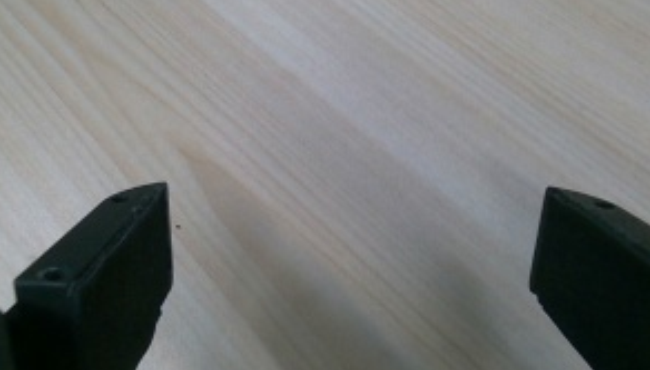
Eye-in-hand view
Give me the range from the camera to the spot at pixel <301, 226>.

13.3 cm

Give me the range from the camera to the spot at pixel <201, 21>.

15.3 cm

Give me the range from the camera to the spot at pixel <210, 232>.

13.3 cm

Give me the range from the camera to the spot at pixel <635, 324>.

7.3 cm

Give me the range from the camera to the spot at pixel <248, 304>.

12.7 cm

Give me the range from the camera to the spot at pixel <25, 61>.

15.1 cm

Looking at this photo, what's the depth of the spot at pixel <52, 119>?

14.4 cm

